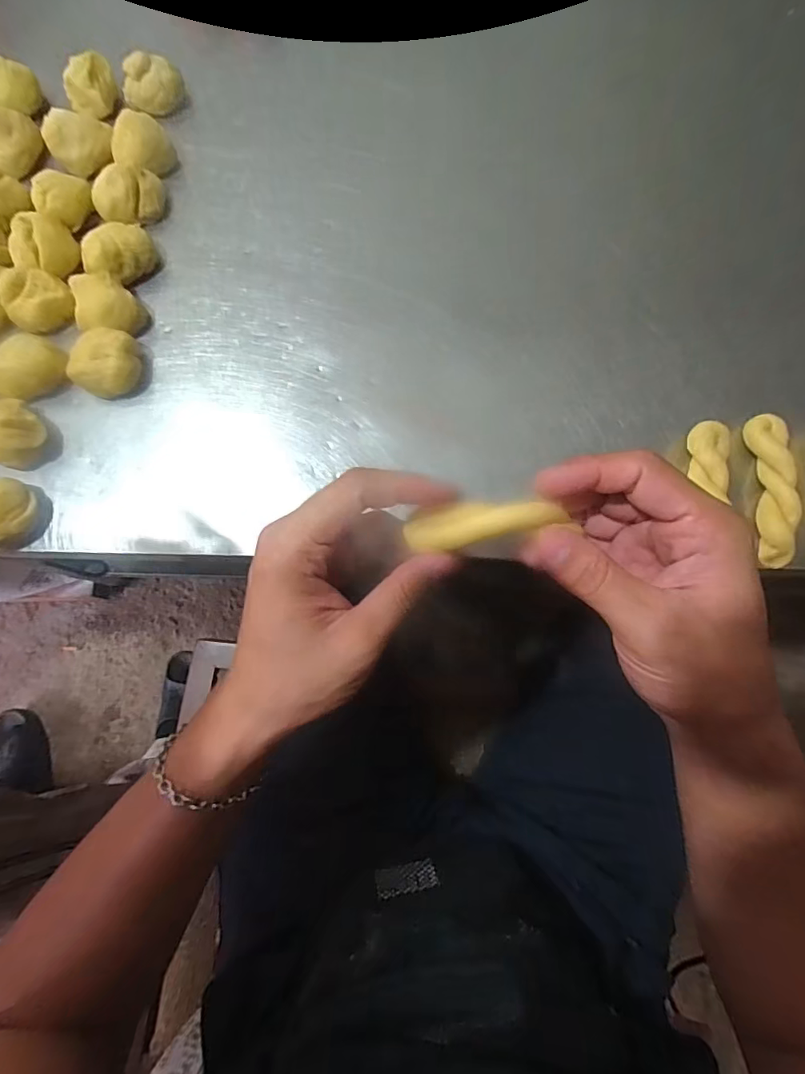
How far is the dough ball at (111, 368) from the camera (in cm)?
34.3
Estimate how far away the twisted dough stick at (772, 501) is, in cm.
32.8
